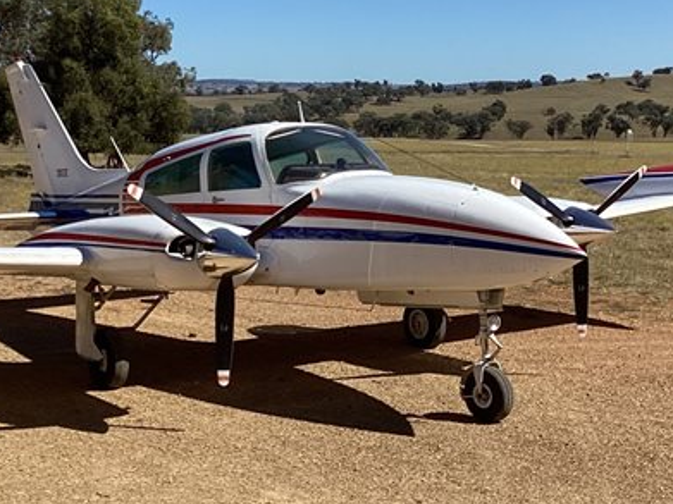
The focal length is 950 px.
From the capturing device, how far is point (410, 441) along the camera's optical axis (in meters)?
8.93

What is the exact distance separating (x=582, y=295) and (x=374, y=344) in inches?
146

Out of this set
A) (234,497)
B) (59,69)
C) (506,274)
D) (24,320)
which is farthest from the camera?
(59,69)

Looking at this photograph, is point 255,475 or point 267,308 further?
point 267,308

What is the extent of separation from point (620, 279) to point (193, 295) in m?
8.15

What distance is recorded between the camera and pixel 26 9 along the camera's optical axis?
51533 millimetres

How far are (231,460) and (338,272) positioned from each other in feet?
7.91

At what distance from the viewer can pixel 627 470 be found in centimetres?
820

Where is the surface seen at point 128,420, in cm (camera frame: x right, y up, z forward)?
(-213, -172, 964)

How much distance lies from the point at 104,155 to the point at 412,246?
154 ft

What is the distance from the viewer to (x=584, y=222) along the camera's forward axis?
10546 mm

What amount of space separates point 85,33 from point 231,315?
40514 mm

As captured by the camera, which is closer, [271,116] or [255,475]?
[255,475]

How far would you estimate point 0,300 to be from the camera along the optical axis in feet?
53.8

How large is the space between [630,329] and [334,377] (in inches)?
198

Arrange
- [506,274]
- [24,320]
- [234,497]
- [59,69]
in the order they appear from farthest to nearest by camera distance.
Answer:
[59,69] > [24,320] > [506,274] > [234,497]

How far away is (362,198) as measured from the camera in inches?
385

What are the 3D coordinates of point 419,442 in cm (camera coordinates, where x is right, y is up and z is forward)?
(74, -175, 887)

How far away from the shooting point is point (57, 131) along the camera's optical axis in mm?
15181

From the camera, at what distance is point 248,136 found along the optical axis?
1121 centimetres

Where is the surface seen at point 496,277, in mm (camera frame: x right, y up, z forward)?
(1497, -239, 9159)

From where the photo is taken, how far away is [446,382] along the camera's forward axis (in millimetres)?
11081

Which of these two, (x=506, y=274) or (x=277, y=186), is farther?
(x=277, y=186)
